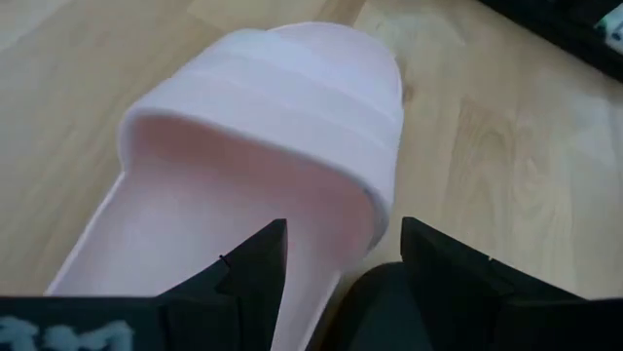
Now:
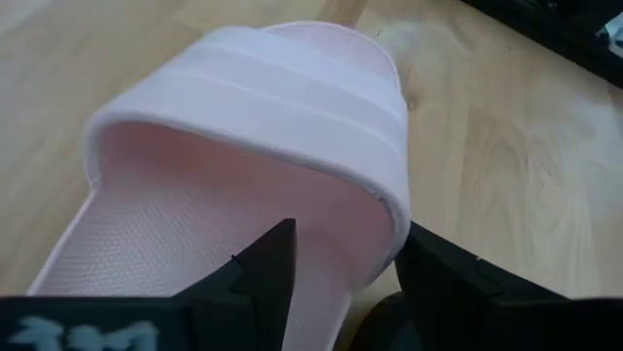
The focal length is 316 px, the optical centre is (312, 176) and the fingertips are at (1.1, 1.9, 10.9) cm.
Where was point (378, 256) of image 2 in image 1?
[363, 241]
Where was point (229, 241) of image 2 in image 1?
[234, 224]
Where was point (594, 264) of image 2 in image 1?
[569, 250]
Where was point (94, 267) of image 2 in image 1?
[118, 243]
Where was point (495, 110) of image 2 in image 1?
[488, 100]
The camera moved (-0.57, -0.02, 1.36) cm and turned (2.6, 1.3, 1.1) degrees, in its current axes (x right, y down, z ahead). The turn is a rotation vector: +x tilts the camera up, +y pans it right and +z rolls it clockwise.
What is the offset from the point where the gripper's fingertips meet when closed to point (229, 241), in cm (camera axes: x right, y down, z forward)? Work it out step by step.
In image 1: (234, 224)
Lens distortion: small
Corrected for the turn = (234, 224) rotated by (-2.6, -1.3, -1.1) degrees = (227, 241)
Shift in x = 227 - 229 = -2 px, too small to triangulate
Estimated depth ≈ 11.0 cm
Right of the camera = (x - centre x) * depth / focal length = (229 - 312) * 11.0 / 316 = -2.9 cm
Down from the camera = (y - centre y) * depth / focal length = (241 - 176) * 11.0 / 316 = 2.3 cm
From the fingertips = (right, down, depth) - fingertips = (-2.9, 2.3, 11.0) - (1.1, 1.9, 10.9) = (-4.0, 0.4, 0.1) cm
Between the fingers? maybe
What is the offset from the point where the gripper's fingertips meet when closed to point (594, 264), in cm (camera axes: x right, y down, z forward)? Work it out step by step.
In image 1: (569, 250)
Lens distortion: small
Corrected for the turn = (569, 250) rotated by (-2.6, -1.3, -1.1) degrees = (562, 259)
Shift in x = 562 - 594 = -32 px
Pixels from centre = 562 - 312 = 250 px
Depth = (focal length * move right - pixels from centre * move ahead) / shift = (316 * (-0.57) - 250 * 1.36) / (-32) = (-180.12 - 340) / (-32) = -520.12 / (-32) = 16.3 cm
Right of the camera ≈ 14.7 cm
Down from the camera ≈ 4.6 cm
From the fingertips = (right, down, depth) - fingertips = (14.7, 4.6, 16.3) - (1.1, 1.9, 10.9) = (13.6, 2.7, 5.4) cm
Between the fingers? no
